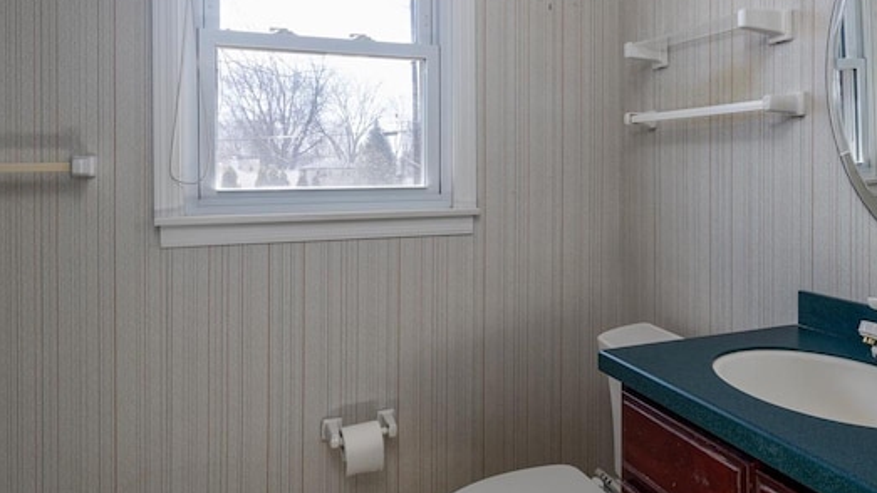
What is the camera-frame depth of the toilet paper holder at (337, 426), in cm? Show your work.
Edges: (320, 435), (396, 423)
Actual size across the line of sight ≈ 22.9 cm
Size in pixels = √((396 − 320)² + (435 − 423)²) = 77 px
Focal length ≈ 630 px
Depth = focal length × actual size / size in pixels = 630 × 22.9 / 77 = 187.4 cm
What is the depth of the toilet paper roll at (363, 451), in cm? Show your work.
Edges: (363, 422), (363, 474)
Actual size across the line of sight ≈ 14.7 cm
Size in pixels = 474 − 422 = 52 px
Depth = focal length × actual size / size in pixels = 630 × 14.7 / 52 = 178.1 cm
